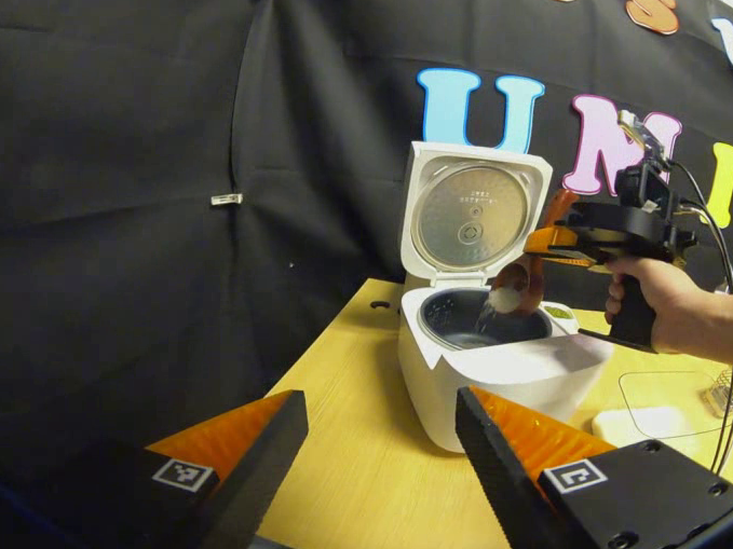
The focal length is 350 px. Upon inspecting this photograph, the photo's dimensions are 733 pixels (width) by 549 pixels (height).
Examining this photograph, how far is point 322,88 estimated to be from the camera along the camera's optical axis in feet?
2.578

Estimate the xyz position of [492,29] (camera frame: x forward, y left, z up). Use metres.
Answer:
(0.633, -0.328, 0.713)

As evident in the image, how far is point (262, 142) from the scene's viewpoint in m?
0.866

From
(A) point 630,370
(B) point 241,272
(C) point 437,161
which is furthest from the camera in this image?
(B) point 241,272

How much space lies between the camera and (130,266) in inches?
24.57

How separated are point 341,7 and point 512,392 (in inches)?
41.53

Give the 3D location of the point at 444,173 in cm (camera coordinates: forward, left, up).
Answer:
(46.4, -11.2, 16.4)

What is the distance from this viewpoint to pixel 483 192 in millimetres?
490

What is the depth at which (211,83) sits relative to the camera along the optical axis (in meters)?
0.682

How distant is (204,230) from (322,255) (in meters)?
0.352

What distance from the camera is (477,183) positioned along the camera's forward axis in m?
0.479

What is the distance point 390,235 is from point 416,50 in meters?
0.586

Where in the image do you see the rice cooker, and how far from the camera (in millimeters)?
(506, 362), 343 millimeters

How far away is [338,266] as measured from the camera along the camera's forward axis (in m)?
1.018

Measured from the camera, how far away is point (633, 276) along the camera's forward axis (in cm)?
25.8

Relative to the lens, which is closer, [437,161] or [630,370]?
[437,161]

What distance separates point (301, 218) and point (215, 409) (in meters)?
0.746

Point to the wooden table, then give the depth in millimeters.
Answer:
(354,480), 367 millimeters

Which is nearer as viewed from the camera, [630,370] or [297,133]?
[630,370]
